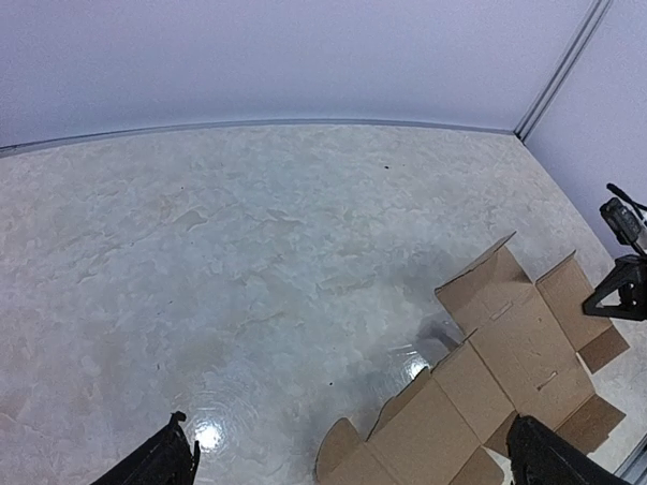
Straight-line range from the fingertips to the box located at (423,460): 27 cm.
